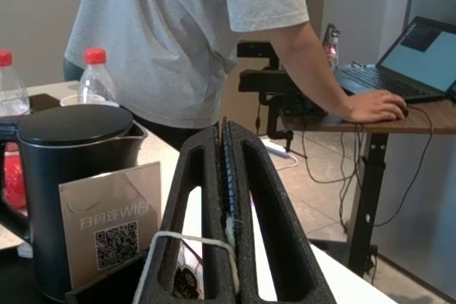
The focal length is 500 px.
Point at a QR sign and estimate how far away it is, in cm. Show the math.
Pixel: (118, 237)
Endpoints: (96, 251), (138, 239)
Apparent size = √((138 − 96)² + (251 − 239)²) = 44 px
Physical size ≈ 4.5 cm
Depth = focal length × physical size ÷ apparent size = 500 × 4.5 ÷ 44 = 51.1 cm
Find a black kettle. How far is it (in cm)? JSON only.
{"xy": [80, 141], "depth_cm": 47.0}
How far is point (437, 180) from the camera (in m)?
1.572
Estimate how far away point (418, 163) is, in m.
1.622
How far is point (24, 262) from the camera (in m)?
0.615
